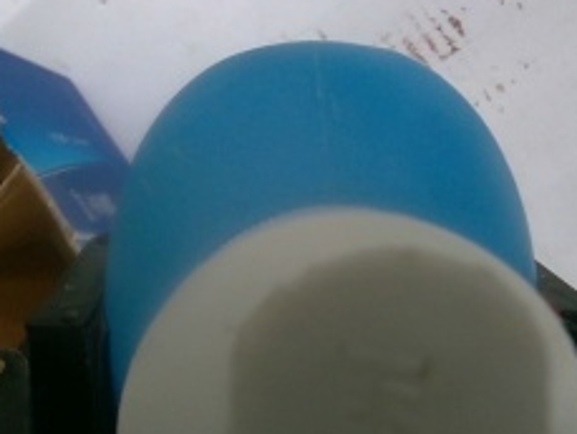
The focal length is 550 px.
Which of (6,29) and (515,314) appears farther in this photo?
(6,29)

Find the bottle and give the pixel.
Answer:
(313, 215)

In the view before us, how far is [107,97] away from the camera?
1.408 feet

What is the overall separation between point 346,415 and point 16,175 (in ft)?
0.864

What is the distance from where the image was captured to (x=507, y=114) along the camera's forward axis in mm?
407

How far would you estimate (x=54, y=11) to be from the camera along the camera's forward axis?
42.8cm

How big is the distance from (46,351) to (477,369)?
0.171 feet

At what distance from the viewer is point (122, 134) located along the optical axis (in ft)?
1.413

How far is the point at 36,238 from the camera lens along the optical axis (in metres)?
0.381

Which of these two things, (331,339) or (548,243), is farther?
(548,243)

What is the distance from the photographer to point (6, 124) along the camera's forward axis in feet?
0.894

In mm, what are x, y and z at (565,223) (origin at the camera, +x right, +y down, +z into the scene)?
(198, 5, 410)

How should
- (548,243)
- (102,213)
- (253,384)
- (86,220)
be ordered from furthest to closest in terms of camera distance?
(548,243) → (102,213) → (86,220) → (253,384)

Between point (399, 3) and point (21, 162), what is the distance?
0.937 feet

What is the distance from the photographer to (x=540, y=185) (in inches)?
16.11

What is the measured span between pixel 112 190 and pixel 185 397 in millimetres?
326

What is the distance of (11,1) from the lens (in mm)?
429

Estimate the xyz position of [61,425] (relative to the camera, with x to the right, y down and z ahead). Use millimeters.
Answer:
(-31, 28, 71)
